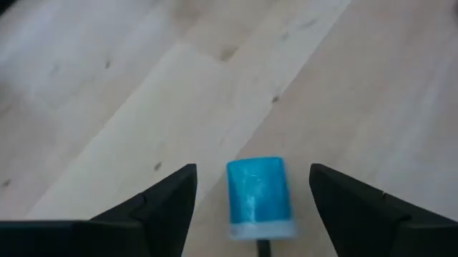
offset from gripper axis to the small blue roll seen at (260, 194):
Right by 3 mm; down by 5 mm.
